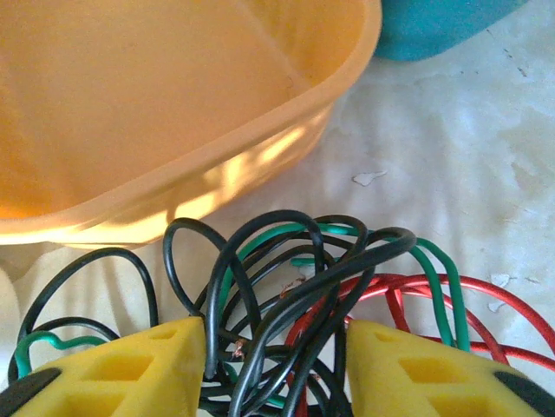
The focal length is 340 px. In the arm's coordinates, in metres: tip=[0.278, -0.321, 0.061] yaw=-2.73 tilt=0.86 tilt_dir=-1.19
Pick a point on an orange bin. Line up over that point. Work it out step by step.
Orange bin: pixel (147, 110)
Where the gripper would land: (274, 336)
Gap right in the picture ≈ -0.064 m
Gap up in the picture ≈ 0.109 m
Picture right, in the arm's axes = (cos(yaw), sin(yaw)) = (cos(-2.73), sin(-2.73)) = (-0.916, -0.400)
Picture up, in the arm's axes = (-sin(yaw), cos(yaw)) = (0.400, -0.916)
Move = gap right × picture right + gap up × picture up = -0.064 × (-0.916, -0.400) + 0.109 × (0.400, -0.916) = (0.102, -0.074) m
Goal = tip + move = (0.278, -0.321) + (0.102, -0.074) = (0.380, -0.395) m
Distance to move = √(0.102² + (-0.074)²) = 0.126 m
Lined up to begin with (within 0.02 m)? 0.126 ≥ 0.02, so no
